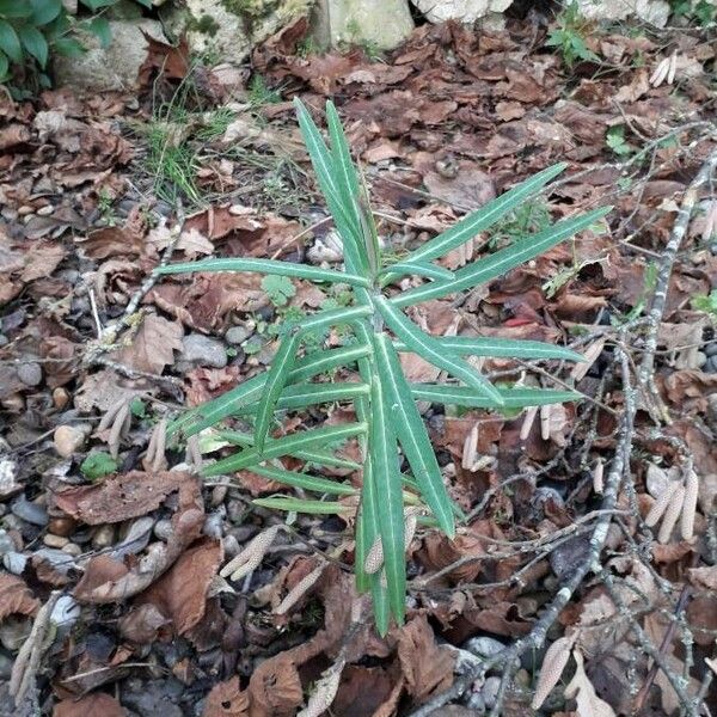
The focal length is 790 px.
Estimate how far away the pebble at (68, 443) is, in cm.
58.5
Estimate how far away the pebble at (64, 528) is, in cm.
53.7
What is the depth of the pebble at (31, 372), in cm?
62.7
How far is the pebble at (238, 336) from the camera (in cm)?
67.8
